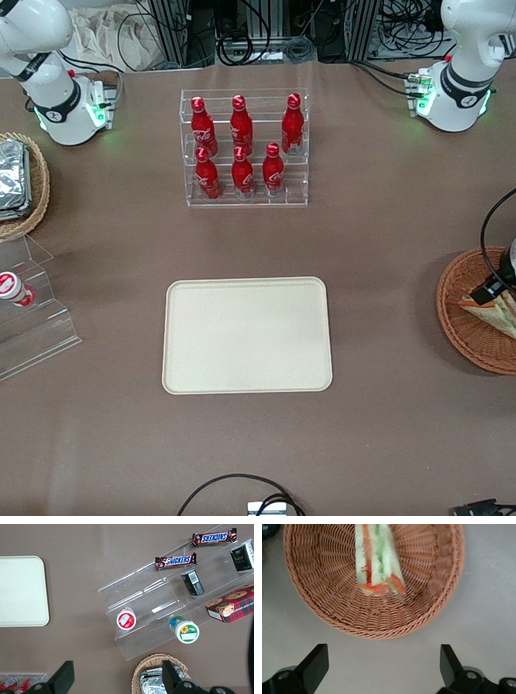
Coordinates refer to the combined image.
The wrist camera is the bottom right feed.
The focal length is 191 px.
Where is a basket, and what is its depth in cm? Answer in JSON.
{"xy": [443, 529], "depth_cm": 29.4}
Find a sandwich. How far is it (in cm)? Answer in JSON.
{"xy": [376, 553], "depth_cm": 24.7}
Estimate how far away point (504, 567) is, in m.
0.325
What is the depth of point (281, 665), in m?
0.448
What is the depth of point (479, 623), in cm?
35.4
